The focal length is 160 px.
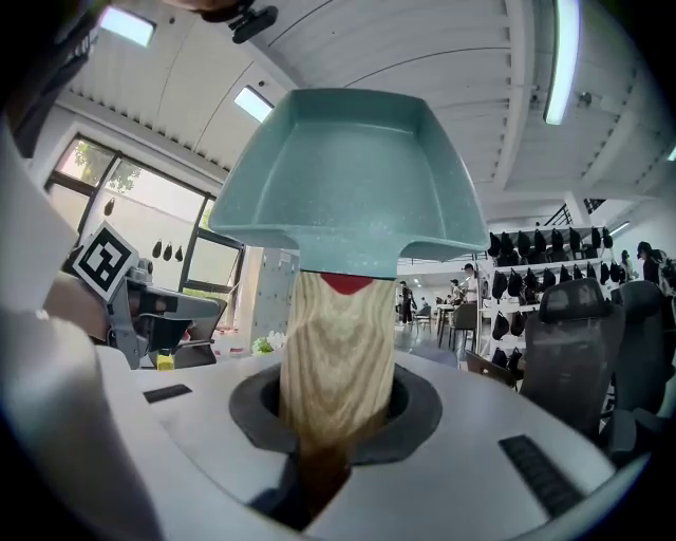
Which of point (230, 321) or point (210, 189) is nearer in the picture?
point (210, 189)

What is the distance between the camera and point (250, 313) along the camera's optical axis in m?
2.104

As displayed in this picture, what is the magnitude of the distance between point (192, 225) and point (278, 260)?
1.533m

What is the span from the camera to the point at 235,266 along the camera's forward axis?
8.584ft

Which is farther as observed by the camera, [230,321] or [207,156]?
[230,321]

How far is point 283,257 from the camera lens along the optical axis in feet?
8.633

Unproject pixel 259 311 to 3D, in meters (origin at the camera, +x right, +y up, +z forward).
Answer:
(-1.174, -0.637, 2.170)

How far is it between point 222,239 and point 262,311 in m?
1.468

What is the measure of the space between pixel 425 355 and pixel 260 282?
2212 mm

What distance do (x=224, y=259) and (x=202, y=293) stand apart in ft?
2.250

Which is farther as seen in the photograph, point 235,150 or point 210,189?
point 210,189

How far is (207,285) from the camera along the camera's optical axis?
7.182 ft

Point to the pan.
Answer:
[348, 179]

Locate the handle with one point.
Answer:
(336, 348)

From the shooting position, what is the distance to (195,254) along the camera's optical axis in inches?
80.67

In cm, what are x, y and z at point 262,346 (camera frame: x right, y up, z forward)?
(-27.1, -27.6, 50.2)

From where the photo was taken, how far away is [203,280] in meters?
2.140

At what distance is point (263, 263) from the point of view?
2.303m

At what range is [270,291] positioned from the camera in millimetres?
2375
